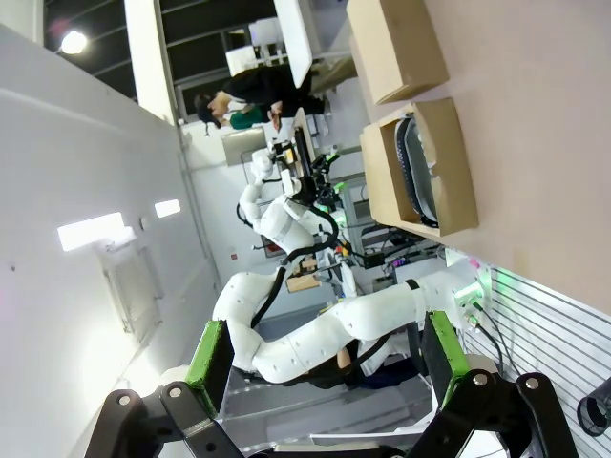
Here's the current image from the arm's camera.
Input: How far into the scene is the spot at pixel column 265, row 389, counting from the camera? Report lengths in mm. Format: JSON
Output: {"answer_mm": 4358}
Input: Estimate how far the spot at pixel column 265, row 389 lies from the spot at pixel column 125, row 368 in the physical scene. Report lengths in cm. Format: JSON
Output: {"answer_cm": 243.5}
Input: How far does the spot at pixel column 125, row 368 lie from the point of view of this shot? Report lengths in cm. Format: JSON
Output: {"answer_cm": 232.7}
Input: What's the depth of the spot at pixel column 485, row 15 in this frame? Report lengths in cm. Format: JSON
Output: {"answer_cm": 38.3}
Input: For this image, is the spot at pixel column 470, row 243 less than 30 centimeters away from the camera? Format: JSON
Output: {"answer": false}
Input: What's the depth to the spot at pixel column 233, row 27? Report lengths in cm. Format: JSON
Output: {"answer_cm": 497.1}
